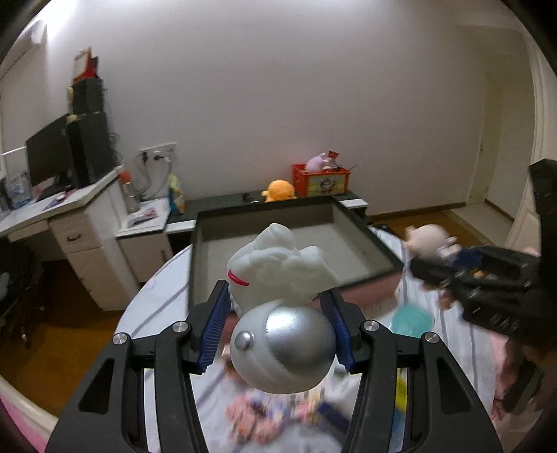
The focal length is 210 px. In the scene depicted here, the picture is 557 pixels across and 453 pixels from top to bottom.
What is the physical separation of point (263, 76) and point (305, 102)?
0.32 m

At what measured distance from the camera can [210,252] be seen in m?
0.36

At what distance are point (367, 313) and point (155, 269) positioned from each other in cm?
115.3

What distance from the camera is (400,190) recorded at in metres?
1.72

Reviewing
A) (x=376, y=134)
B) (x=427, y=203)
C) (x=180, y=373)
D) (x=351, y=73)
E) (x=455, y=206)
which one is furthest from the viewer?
(x=455, y=206)

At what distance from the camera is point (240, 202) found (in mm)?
1232

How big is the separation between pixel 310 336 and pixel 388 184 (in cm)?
191.6

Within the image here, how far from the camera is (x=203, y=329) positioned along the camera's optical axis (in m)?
0.07

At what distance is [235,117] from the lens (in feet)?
3.69

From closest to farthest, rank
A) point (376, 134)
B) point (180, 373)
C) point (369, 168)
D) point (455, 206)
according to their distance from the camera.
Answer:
point (180, 373) → point (376, 134) → point (369, 168) → point (455, 206)

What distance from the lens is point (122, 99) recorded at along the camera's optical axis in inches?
33.61

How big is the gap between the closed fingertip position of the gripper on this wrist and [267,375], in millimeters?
66

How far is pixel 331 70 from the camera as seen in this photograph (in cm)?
107.6

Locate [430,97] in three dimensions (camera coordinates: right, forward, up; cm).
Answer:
(145.0, 128.7, 121.2)

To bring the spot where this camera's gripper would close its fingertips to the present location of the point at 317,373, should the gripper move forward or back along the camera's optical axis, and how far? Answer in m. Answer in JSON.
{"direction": "back", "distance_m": 0.062}

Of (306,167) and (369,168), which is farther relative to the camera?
(369,168)

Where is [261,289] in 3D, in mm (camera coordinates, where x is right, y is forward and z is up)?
(-6, 98, -28)

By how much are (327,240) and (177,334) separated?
0.35m

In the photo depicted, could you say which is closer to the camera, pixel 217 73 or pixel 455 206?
pixel 217 73

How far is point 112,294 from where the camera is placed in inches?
35.93

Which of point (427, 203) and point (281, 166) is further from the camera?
point (427, 203)

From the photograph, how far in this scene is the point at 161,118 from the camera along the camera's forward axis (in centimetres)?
100.3

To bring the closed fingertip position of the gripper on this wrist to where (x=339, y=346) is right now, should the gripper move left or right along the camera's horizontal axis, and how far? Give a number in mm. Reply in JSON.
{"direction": "right", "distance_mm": 27}

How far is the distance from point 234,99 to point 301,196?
0.72 m

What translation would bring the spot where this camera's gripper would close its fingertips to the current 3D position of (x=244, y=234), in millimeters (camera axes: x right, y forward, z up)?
(-55, 278, 26)

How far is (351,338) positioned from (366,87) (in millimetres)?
1654

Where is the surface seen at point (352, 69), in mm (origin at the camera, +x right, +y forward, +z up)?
(540, 1091, 1091)
